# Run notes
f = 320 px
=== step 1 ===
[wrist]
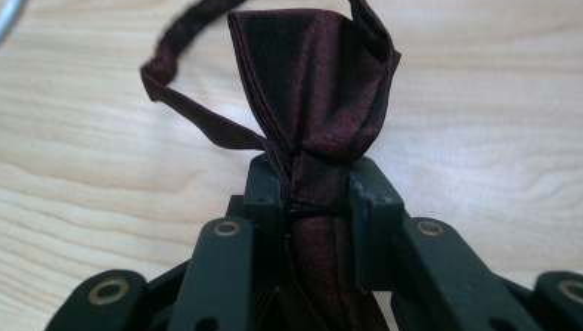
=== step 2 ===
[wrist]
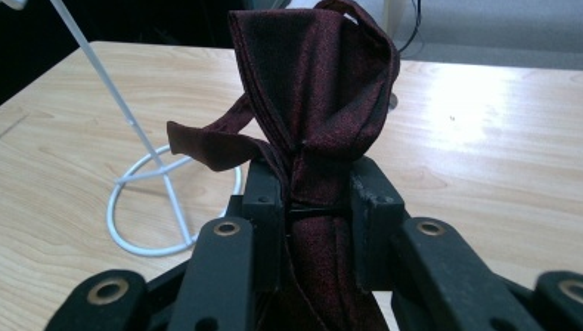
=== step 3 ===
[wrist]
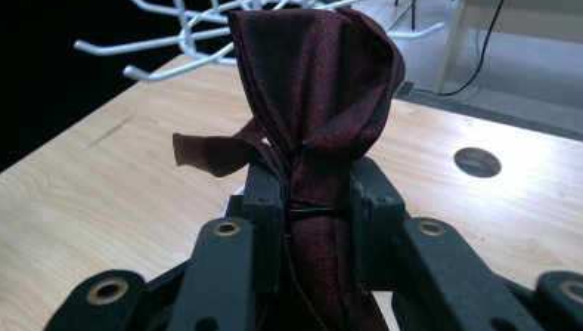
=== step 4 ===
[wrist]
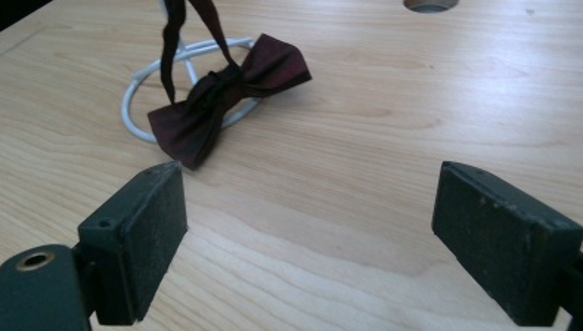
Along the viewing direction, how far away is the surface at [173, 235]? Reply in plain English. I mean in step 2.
Its depth is about 285 millimetres.

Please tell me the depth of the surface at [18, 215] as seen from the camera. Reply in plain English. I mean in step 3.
It's about 377 millimetres away.

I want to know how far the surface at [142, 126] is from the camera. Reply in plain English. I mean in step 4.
260 millimetres from the camera.

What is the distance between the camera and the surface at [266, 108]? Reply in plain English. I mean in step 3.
That's 93 millimetres.

